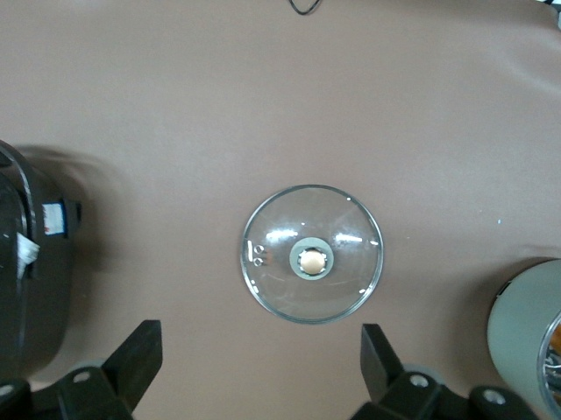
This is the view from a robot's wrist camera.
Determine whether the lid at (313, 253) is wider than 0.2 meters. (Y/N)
Y
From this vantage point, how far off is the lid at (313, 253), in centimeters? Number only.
52.6
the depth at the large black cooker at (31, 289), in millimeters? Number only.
459
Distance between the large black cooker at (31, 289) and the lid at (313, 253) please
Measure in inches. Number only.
15.7
